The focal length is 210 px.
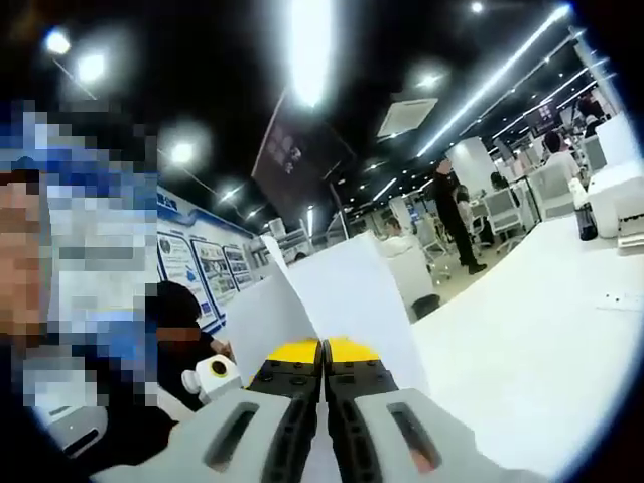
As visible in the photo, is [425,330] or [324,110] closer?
[425,330]

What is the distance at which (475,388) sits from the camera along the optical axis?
19.5 cm

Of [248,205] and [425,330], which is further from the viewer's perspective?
[248,205]

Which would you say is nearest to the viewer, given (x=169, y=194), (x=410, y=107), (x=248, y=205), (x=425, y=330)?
(x=425, y=330)

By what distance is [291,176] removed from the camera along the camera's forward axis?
0.825 meters

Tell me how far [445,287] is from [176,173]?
3.985 m

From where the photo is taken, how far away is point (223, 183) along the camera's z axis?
3224mm

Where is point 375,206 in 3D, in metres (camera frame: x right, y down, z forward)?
(1.284, -0.851, 4.950)

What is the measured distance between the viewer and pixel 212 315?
6.962 ft

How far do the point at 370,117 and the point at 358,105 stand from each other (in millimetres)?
437

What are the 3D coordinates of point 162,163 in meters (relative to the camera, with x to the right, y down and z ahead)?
(-1.994, -0.980, 1.970)

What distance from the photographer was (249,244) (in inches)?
195.52

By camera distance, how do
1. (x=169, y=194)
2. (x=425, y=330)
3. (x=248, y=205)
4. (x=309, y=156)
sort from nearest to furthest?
1. (x=425, y=330)
2. (x=309, y=156)
3. (x=169, y=194)
4. (x=248, y=205)

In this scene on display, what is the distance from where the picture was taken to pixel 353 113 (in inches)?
106.82

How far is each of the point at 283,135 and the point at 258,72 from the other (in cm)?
159.8

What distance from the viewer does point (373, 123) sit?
2961 millimetres

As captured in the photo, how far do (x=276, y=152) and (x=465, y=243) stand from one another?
293.7 centimetres

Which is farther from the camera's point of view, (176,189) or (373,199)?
(373,199)

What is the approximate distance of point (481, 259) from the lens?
98.99 inches

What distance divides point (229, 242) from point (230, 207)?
2.895 ft

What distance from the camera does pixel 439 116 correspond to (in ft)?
10.457

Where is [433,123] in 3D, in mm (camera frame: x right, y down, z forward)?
(2306, -2446, 3439)

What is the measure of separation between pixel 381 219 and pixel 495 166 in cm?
417.4
